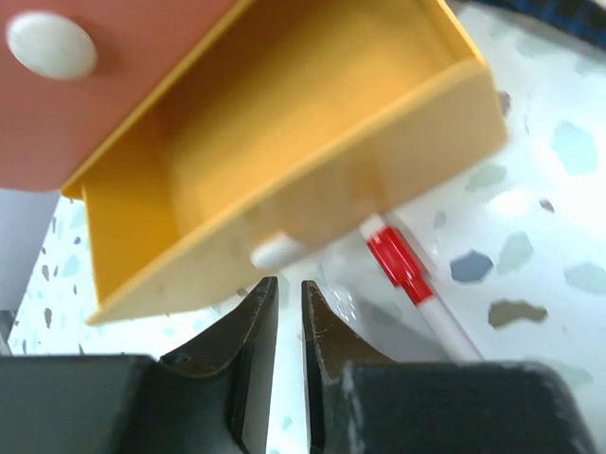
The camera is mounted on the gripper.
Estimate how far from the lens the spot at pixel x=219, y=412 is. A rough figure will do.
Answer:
Approximately 5 centimetres.
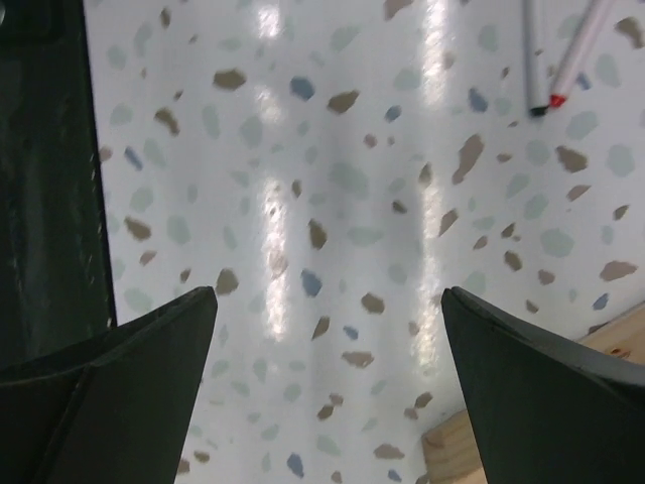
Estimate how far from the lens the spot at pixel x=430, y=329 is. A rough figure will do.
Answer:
Approximately 26 centimetres.
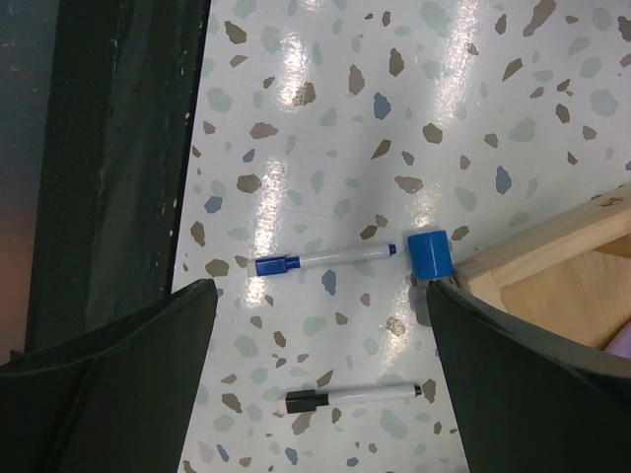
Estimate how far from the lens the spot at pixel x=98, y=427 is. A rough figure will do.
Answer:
Approximately 7 centimetres.
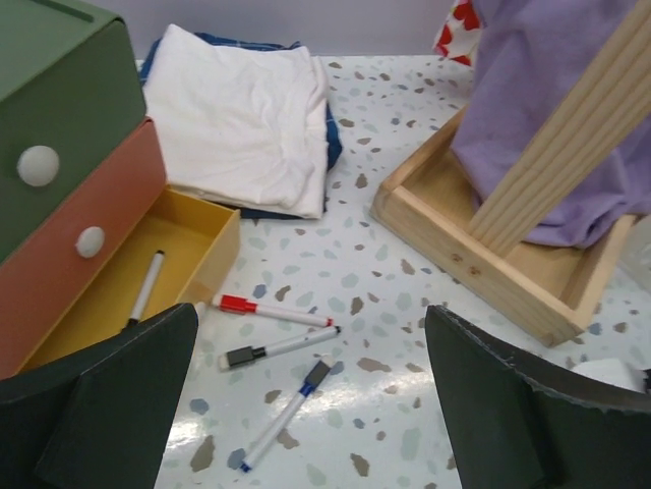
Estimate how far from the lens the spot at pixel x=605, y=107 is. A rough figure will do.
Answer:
Approximately 25 centimetres.
